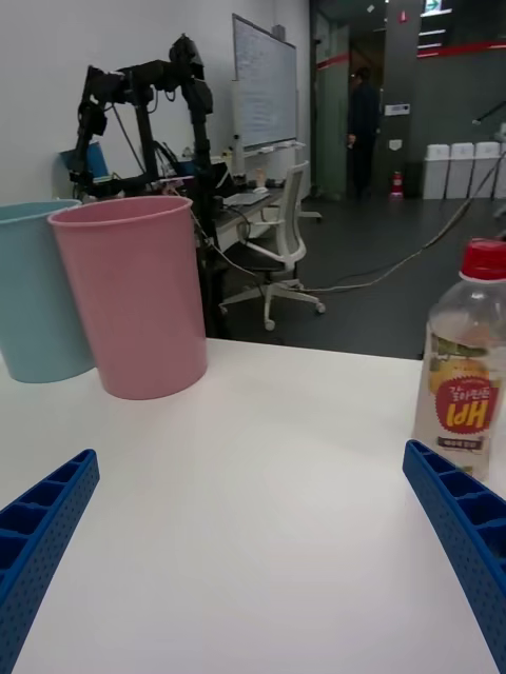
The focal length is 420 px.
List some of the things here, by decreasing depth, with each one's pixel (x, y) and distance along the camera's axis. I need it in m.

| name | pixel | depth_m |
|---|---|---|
| red fire extinguisher | [396, 192] | 6.304 |
| white bin | [436, 162] | 5.754 |
| white bin | [462, 159] | 5.581 |
| white bin | [487, 154] | 5.461 |
| whiteboard | [266, 64] | 3.587 |
| white office chair | [288, 248] | 2.479 |
| desk | [227, 224] | 1.975 |
| light blue trash bin | [43, 339] | 0.541 |
| pink trash bin | [130, 263] | 0.434 |
| desk | [261, 516] | 0.349 |
| plastic bottle | [461, 393] | 0.321 |

